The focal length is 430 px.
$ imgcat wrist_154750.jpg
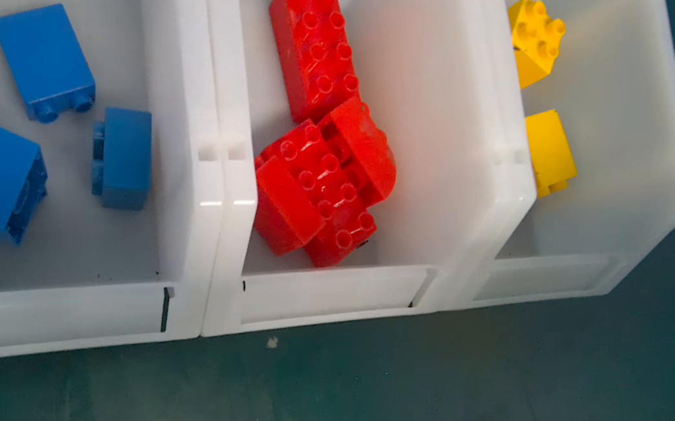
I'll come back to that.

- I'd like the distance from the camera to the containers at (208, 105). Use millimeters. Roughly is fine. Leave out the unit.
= 138
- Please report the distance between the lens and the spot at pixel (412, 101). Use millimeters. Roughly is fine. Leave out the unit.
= 230
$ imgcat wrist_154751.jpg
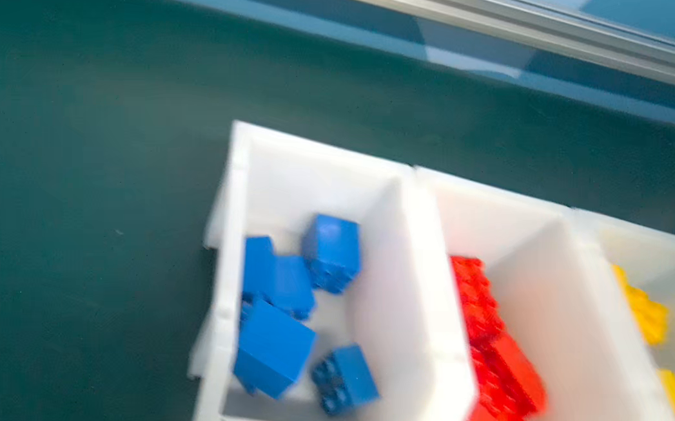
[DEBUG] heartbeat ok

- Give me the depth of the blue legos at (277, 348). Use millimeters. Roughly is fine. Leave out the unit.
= 219
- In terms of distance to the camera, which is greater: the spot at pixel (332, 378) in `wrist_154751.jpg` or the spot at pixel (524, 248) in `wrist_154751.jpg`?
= spot at pixel (524, 248) in `wrist_154751.jpg`
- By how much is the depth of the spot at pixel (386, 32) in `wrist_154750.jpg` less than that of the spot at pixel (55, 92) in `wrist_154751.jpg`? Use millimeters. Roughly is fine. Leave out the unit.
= 58
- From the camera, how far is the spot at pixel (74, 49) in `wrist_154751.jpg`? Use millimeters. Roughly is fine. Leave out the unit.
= 336
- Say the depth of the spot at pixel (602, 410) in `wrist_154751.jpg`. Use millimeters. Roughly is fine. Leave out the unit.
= 282
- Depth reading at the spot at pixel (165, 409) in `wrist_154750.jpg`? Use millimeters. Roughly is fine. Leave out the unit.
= 180
